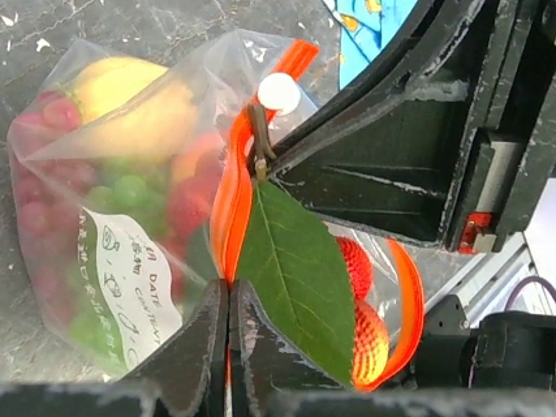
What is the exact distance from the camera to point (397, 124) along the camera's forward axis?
0.18 m

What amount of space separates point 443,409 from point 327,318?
13.0cm

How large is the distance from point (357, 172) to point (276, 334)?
108 millimetres

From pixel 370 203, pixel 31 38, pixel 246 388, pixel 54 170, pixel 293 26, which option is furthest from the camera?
pixel 293 26

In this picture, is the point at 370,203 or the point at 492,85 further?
the point at 370,203

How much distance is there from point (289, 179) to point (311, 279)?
51 millimetres

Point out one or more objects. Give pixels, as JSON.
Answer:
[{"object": "yellow lemon", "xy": [123, 95]}]

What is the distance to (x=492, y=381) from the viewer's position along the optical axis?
1.409ft

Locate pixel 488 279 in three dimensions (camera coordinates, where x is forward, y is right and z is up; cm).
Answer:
(66.9, 26.9, -9.1)

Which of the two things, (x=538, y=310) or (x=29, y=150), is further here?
(x=538, y=310)

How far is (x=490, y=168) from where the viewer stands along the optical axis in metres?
0.17

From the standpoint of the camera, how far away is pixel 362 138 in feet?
0.62

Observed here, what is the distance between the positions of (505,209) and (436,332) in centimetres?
41.8

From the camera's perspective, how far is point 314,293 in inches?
6.56

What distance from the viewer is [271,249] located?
178 millimetres

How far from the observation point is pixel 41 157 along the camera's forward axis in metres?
0.28

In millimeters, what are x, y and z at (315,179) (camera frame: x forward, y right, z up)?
(204, 15, 11)

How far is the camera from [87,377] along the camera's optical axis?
320 millimetres
